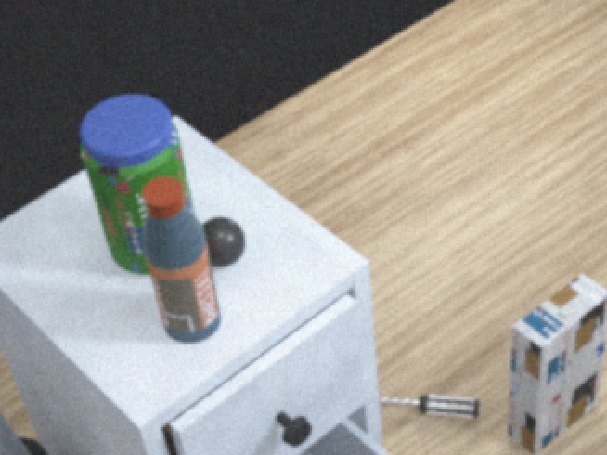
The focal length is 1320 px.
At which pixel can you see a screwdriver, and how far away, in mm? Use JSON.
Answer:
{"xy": [442, 405], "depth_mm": 1390}

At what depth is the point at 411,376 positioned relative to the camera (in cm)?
144.6

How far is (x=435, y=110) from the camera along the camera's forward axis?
174.3 cm

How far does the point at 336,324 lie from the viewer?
1.098 meters

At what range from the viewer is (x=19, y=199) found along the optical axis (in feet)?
8.474

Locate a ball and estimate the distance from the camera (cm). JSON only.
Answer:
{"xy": [223, 240], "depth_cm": 108.3}

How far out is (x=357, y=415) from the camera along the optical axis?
4.124 feet

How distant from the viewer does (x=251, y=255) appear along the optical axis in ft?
3.674

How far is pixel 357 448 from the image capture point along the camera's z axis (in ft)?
4.106

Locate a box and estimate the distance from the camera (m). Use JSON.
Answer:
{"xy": [557, 363], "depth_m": 1.273}

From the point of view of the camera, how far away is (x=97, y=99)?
277.3 cm
